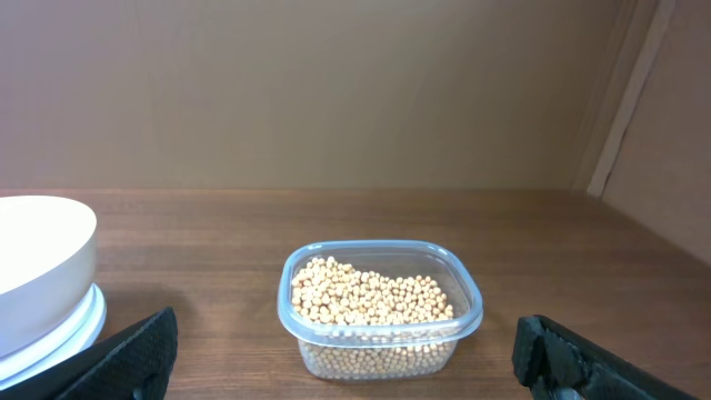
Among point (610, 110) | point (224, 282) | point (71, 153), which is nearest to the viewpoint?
point (224, 282)

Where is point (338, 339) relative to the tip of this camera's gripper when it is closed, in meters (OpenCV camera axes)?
(-0.009, 0.061, 0.152)

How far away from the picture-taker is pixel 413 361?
0.279 meters

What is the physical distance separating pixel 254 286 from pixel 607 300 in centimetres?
39.5

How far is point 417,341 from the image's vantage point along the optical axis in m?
0.254

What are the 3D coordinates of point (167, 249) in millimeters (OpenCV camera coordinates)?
(-232, 63, 450)

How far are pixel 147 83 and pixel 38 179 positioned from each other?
0.831 ft

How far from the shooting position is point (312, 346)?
0.865ft

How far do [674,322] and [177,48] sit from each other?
0.704 m

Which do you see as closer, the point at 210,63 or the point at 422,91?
the point at 210,63

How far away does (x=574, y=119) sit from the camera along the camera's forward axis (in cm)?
63.0

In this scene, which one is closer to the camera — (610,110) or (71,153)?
(71,153)

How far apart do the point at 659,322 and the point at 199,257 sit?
0.518 metres

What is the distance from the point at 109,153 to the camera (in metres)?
0.576

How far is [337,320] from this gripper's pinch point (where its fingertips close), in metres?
0.184

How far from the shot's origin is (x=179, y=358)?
0.306m

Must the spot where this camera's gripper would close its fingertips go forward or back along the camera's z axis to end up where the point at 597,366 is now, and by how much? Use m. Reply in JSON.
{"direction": "back", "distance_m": 0.027}

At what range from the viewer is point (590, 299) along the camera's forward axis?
403mm

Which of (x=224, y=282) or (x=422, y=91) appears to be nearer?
(x=224, y=282)

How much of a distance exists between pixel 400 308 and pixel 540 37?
0.498m

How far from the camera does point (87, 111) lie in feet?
1.788

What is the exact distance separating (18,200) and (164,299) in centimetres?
15.9

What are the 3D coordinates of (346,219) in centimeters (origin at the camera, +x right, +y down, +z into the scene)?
(-0.8, 3.0, 54.2)

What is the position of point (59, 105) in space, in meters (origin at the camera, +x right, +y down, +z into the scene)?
(-0.440, -0.142, 0.536)

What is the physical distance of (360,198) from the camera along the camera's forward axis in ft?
1.999

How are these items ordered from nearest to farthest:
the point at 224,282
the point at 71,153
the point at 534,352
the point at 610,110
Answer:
1. the point at 534,352
2. the point at 224,282
3. the point at 71,153
4. the point at 610,110

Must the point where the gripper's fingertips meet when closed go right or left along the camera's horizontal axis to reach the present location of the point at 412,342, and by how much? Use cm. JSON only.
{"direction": "right", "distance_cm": 4.3}
